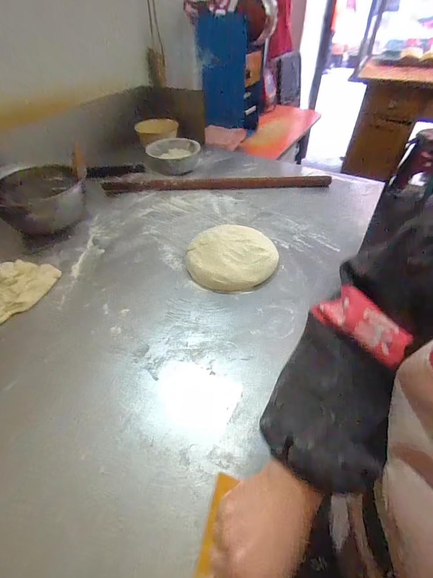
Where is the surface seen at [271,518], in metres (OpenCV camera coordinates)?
(0.047, 0.195, 0.238)

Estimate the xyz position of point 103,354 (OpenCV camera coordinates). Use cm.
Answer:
(-20.3, 11.8, 50.1)

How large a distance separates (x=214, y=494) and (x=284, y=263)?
475 millimetres

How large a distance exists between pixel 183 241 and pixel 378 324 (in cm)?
55.8

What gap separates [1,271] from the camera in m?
0.616

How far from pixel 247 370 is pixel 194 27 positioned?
1.325 m

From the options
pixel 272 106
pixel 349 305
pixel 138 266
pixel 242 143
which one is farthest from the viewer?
pixel 272 106

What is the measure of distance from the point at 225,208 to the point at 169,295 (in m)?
0.379

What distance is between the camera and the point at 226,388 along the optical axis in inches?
17.90

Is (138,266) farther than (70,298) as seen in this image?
Yes

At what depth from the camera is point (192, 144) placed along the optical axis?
3.446 feet

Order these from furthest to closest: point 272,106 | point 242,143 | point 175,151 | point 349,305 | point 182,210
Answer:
point 272,106
point 242,143
point 175,151
point 182,210
point 349,305

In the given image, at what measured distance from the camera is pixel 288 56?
2008mm

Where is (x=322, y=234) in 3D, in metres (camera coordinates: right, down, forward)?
(0.282, -0.147, 0.746)

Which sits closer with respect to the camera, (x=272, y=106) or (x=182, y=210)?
(x=182, y=210)

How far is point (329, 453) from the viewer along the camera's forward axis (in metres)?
0.231

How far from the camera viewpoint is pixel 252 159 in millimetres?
1070

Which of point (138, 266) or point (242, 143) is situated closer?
point (138, 266)

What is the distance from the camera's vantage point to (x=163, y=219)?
2.664 ft

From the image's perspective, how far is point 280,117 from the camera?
1788mm

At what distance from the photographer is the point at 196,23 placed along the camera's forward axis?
107.4cm

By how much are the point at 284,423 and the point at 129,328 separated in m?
0.374

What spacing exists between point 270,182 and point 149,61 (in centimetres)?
87.0
